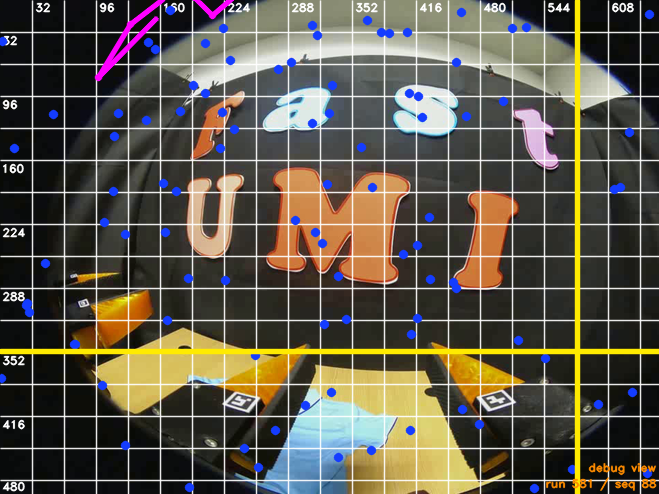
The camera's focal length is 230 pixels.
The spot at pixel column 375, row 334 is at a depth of 0.558 metres.
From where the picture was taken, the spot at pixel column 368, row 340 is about 0.565 metres away.
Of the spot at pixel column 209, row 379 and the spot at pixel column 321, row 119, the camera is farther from the spot at pixel column 321, row 119.
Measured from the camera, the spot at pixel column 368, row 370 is 0.590 metres away.
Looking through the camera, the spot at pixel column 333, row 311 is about 0.570 metres away.
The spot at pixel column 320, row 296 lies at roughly 0.571 metres from the camera.
